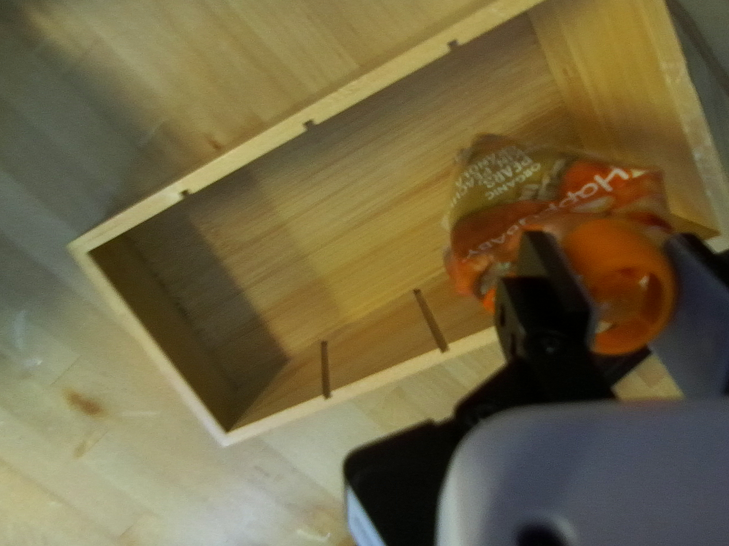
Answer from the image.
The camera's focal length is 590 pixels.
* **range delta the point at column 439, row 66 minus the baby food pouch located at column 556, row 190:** 9.5 cm.
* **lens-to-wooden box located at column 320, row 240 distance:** 32.4 cm.
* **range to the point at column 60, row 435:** 35.7 cm.
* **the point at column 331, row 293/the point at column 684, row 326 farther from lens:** The point at column 331, row 293.
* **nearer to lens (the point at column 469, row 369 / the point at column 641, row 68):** The point at column 641, row 68.
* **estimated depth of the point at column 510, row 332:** 14.8 cm.
